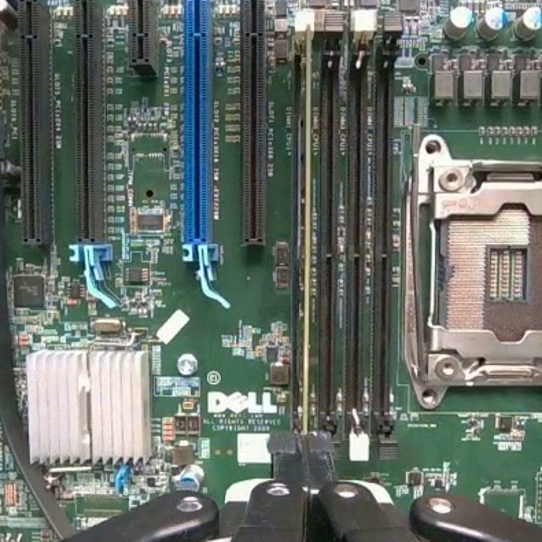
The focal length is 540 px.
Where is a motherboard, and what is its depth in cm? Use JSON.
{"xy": [313, 199], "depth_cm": 20.4}
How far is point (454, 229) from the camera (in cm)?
20.2
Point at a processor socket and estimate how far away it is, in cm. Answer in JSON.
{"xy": [505, 260], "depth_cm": 20.3}
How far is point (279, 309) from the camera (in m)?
0.21
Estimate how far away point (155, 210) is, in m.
0.21
